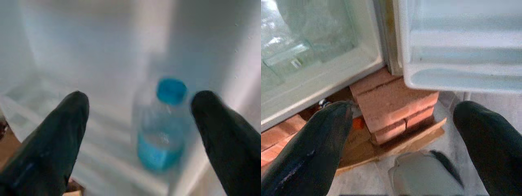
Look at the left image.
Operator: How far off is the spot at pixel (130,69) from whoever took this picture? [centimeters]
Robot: 23.0 centimeters
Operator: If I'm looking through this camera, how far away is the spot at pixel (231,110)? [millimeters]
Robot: 78 millimeters
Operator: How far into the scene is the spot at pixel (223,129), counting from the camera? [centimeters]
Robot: 7.1 centimeters
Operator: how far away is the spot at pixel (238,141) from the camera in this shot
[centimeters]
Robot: 6.4 centimeters
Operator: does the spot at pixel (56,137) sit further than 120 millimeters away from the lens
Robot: no
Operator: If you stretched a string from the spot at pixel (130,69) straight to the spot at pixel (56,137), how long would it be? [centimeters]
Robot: 17.6 centimeters
